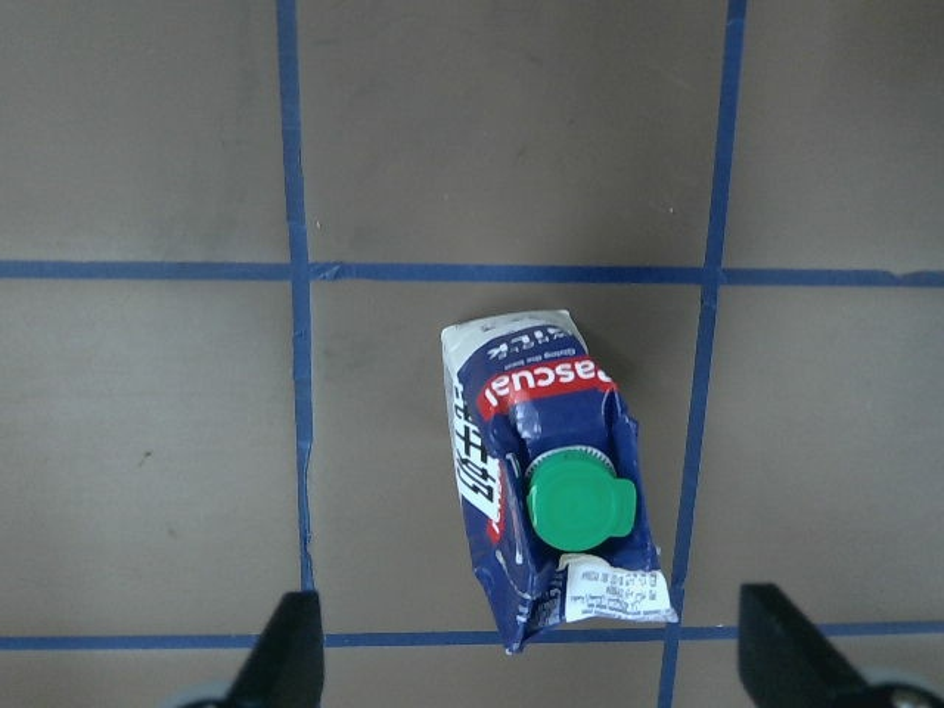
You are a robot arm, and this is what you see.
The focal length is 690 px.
The true width of the green cap seen at column 581, row 505 is 34 millimetres.
From where the picture was taken, the green cap seen at column 581, row 505 is about 219 millimetres away.
